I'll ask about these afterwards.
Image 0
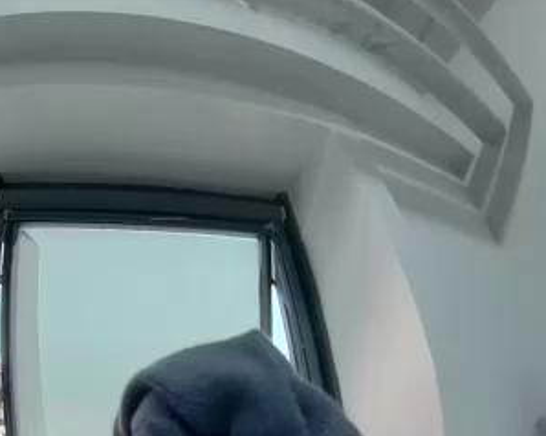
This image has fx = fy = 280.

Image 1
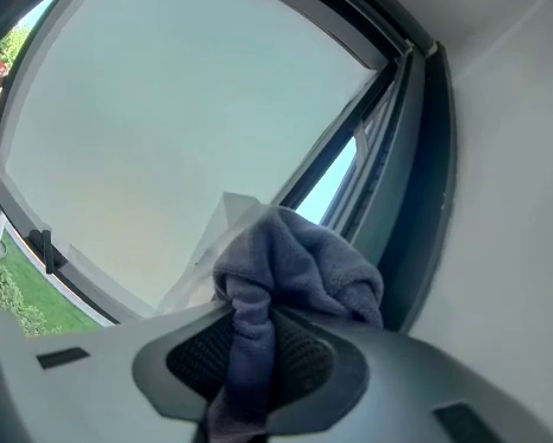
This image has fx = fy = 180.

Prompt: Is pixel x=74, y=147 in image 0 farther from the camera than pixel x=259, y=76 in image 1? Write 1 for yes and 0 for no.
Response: 1

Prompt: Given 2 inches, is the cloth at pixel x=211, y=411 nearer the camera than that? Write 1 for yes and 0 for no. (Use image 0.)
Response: 0

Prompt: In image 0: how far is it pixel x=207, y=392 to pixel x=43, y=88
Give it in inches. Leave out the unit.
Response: 27.6

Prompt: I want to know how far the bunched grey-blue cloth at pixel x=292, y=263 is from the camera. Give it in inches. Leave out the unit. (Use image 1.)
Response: 3.9

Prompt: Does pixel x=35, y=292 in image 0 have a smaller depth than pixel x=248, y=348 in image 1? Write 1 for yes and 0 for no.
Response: 0

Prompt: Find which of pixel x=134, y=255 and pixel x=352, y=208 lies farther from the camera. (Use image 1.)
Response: pixel x=134, y=255

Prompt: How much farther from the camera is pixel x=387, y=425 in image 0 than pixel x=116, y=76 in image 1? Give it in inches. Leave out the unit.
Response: 11.2

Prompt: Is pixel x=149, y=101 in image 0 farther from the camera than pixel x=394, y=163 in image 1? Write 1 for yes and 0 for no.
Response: 1

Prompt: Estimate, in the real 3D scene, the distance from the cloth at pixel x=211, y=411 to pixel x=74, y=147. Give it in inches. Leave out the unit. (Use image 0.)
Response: 29.8

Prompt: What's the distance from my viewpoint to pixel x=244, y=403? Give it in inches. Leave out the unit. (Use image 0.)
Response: 3.2

